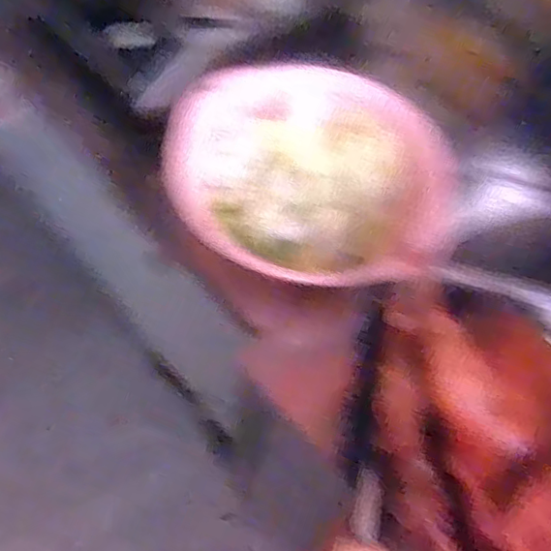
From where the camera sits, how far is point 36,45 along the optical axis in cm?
145.0

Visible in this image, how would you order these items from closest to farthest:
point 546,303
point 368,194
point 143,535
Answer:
point 546,303, point 368,194, point 143,535

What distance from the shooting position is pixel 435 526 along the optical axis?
1.282 feet

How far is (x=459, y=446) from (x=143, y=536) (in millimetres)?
1056

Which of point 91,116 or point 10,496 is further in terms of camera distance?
point 91,116

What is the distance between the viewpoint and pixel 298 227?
59.1cm

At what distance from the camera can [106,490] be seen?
1292 millimetres

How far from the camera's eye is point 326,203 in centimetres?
60.5

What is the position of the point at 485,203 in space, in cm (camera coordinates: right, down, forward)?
(21.8, -7.4, 62.2)

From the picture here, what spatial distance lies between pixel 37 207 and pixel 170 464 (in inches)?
29.74

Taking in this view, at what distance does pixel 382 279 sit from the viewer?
1.567 feet

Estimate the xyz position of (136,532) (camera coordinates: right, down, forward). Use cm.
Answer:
(-30.5, 56.1, 124.8)

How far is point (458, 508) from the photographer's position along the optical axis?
15.19 inches

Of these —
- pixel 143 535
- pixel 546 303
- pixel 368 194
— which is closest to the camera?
pixel 546 303

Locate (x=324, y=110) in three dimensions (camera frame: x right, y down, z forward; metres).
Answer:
(0.051, -0.172, 0.621)

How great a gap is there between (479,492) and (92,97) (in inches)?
51.98

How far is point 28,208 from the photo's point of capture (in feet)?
4.973

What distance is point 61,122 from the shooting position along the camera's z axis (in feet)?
4.903

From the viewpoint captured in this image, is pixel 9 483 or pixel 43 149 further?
pixel 43 149

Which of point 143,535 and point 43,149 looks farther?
point 43,149

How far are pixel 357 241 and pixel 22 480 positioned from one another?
109.5cm

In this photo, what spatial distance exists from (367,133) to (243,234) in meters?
0.173

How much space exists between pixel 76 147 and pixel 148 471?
824 millimetres
